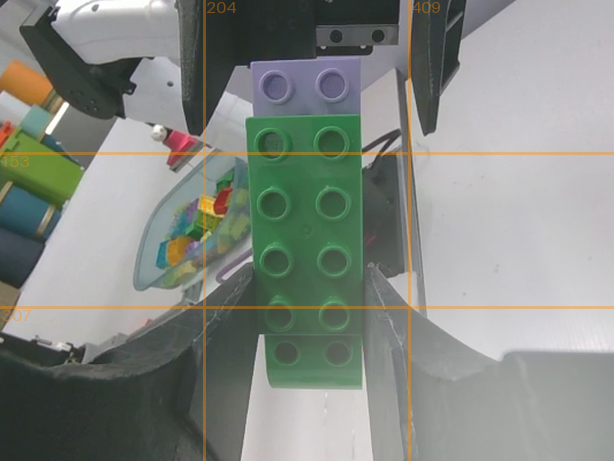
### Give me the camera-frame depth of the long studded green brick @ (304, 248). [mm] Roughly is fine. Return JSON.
{"answer_mm": 126}

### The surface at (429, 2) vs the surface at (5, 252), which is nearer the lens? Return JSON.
{"answer": "surface at (429, 2)"}

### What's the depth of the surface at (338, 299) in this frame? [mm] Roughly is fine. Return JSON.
{"answer_mm": 127}

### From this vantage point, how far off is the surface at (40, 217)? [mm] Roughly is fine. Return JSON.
{"answer_mm": 2126}

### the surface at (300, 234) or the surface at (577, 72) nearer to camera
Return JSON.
{"answer": "surface at (300, 234)"}

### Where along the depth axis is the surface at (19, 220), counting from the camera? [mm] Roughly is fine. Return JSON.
{"answer_mm": 2071}

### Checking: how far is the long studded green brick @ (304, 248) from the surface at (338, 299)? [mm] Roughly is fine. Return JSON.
{"answer_mm": 17}

